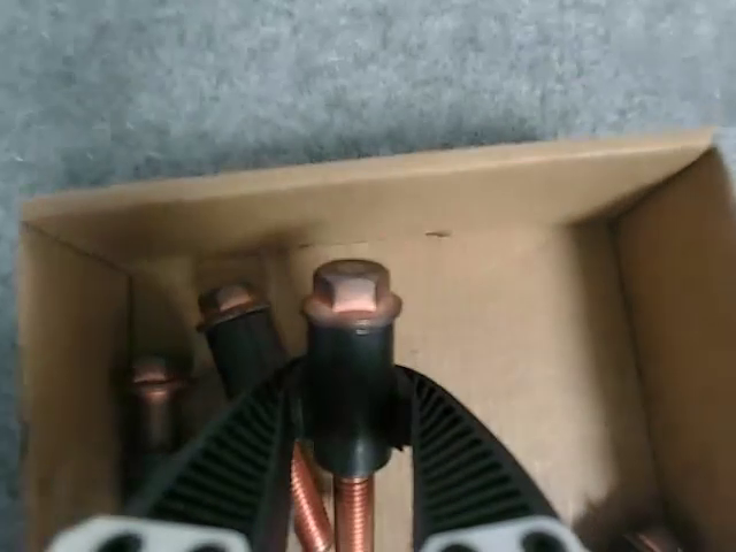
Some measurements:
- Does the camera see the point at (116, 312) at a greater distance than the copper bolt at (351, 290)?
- Yes.
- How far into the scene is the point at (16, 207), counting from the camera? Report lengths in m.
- ~0.176 meters.
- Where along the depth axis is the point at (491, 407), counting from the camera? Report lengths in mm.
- ~165 millimeters.
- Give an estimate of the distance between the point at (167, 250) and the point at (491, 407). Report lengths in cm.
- ~11.2 centimeters.
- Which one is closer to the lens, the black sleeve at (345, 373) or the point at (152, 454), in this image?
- The black sleeve at (345, 373).
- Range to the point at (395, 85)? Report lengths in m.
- ~0.188 meters.
